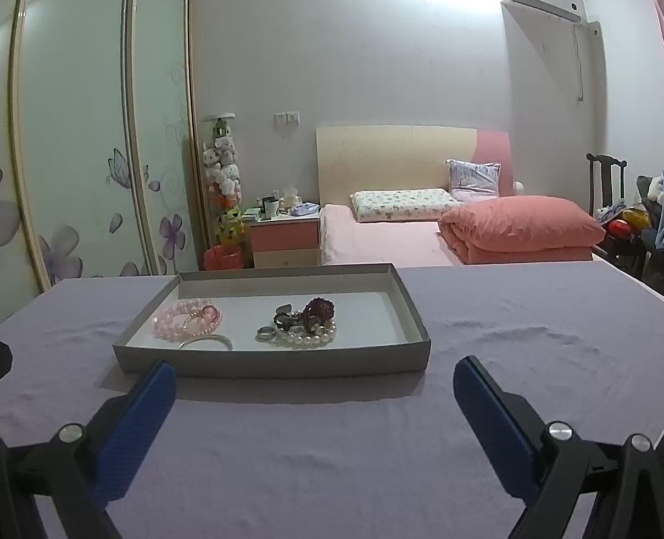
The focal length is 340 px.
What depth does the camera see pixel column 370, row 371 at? 29.7 cm
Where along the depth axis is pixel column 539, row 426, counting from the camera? 6.7 cm
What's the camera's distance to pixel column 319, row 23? 188.8 cm
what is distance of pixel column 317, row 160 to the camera 222.6 cm
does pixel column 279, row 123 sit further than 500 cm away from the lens no
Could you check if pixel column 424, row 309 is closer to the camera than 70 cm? yes
